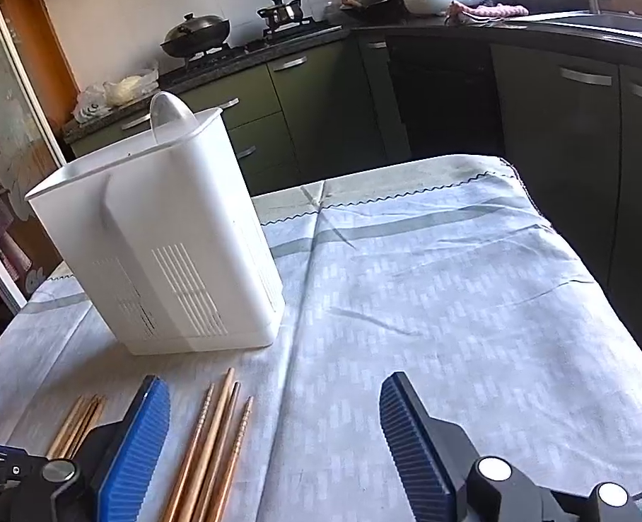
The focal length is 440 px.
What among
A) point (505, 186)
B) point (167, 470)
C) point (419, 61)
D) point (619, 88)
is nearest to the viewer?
point (167, 470)

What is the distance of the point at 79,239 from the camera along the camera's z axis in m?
0.260

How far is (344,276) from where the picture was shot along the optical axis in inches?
13.68

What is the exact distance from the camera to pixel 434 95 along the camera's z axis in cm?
129.3

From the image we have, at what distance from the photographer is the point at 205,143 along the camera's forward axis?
0.745ft

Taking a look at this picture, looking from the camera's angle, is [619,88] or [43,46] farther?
[43,46]

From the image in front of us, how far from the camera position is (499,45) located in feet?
2.893

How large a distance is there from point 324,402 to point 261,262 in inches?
4.05

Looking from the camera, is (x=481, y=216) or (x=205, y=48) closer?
(x=481, y=216)

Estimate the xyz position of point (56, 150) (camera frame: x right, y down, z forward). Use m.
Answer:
(-1.008, -0.445, 1.427)

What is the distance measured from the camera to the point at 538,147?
0.930 metres

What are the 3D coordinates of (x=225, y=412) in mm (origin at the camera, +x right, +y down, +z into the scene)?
(-59, 96, 259)

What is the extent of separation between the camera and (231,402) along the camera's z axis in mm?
261

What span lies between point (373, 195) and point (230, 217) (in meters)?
0.235

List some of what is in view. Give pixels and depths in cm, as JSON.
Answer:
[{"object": "clothed desk", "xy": [450, 322], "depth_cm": 27.6}]

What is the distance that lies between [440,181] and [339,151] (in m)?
1.516

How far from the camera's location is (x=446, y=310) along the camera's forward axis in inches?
11.29

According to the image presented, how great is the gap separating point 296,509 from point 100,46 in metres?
2.305
